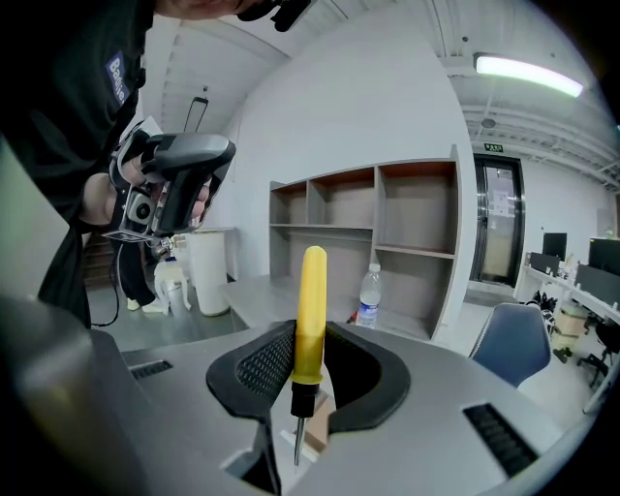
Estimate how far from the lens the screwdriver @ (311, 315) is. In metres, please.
0.099 metres, roughly.
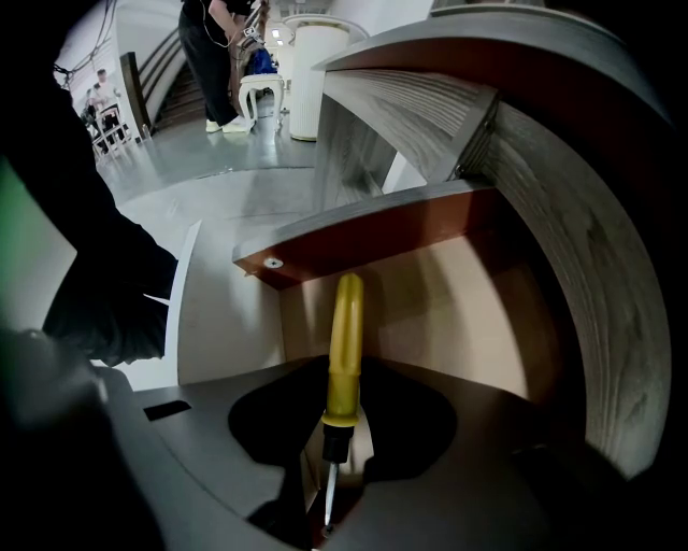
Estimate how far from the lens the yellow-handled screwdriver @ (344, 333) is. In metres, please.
0.100 metres, roughly.
